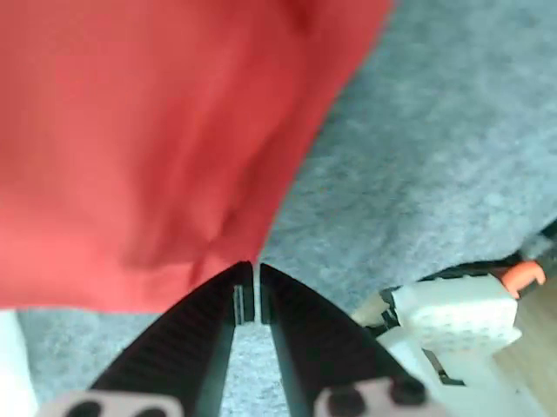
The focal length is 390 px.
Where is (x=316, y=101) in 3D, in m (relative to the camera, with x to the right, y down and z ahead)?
(0.011, -0.030, 0.107)

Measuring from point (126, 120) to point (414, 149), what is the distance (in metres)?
0.087

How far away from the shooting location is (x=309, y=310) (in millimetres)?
106

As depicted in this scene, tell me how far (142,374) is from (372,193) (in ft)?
0.292

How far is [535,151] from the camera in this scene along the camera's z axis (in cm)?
14.3

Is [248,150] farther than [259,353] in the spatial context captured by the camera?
No

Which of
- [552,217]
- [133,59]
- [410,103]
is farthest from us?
[552,217]

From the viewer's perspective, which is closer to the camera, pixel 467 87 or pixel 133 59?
pixel 133 59

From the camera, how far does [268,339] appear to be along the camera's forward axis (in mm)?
168

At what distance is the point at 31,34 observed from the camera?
8.4cm

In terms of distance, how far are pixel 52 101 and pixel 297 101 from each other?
5.9 centimetres

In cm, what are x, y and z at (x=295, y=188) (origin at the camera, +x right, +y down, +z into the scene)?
(0.6, -0.7, 12.5)

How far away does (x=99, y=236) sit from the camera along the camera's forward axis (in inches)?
4.41

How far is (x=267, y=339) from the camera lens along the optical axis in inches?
6.62

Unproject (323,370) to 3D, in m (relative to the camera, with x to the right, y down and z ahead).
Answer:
(0.010, 0.035, 0.086)

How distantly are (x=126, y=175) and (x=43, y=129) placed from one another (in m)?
0.021

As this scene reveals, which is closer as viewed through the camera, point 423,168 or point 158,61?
point 158,61

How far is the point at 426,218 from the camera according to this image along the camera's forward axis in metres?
0.150

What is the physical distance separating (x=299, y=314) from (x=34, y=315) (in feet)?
0.296

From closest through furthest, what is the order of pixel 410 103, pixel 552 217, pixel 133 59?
pixel 133 59, pixel 410 103, pixel 552 217

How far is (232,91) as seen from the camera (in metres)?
0.101

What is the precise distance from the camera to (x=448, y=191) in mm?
144
